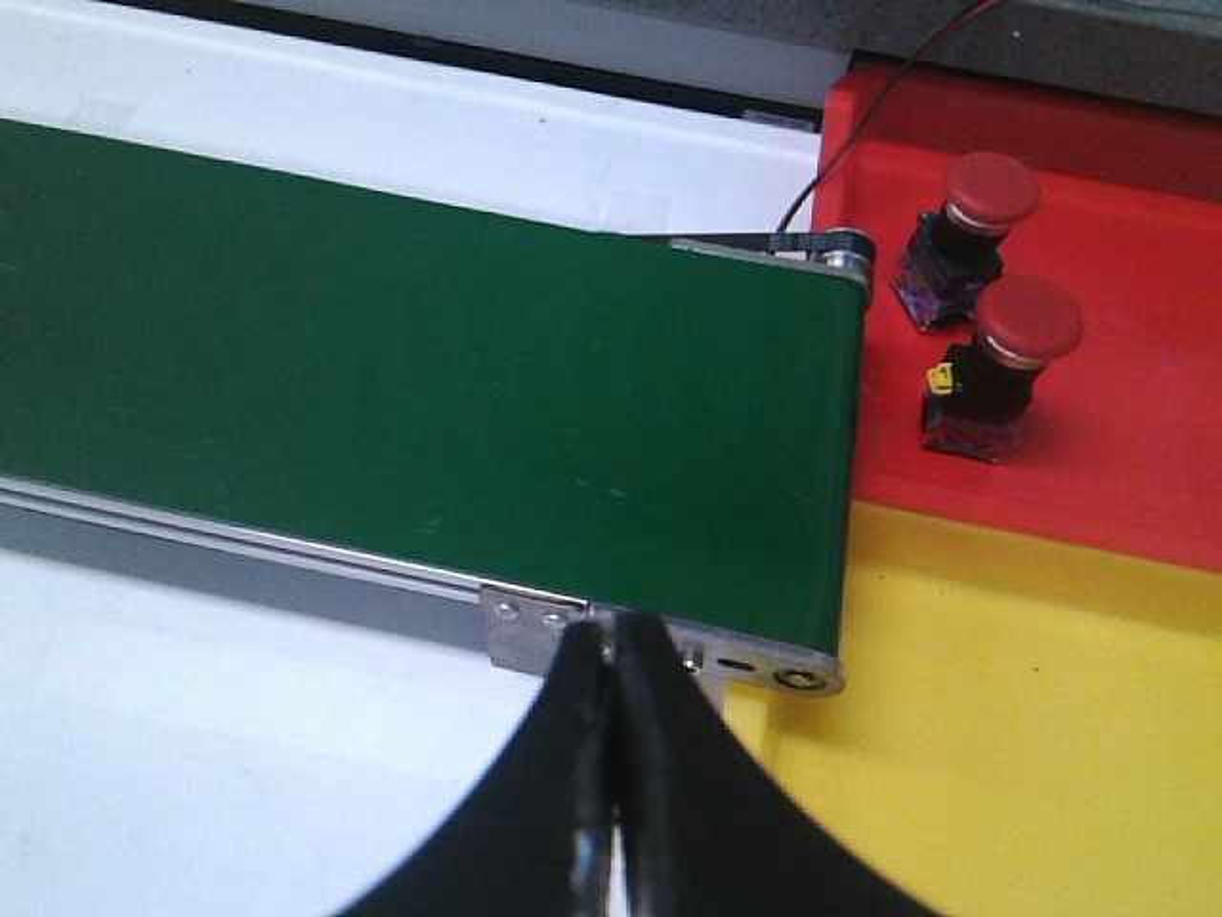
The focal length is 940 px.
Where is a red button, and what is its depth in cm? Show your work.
Position in the image: (990, 186)
Edge pixels: (960, 156), (1022, 218)
Apparent size = sqrt((1022 - 960)**2 + (218 - 156)**2) = 88 px
Actual size ~ 3.6 cm
Depth = focal length * actual size / apparent size = 940 * 3.6 / 88 = 38.5 cm
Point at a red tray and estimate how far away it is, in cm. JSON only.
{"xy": [1117, 463], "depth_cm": 40.0}
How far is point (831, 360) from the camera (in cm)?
33.8
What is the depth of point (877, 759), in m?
0.332
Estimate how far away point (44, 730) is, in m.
0.328
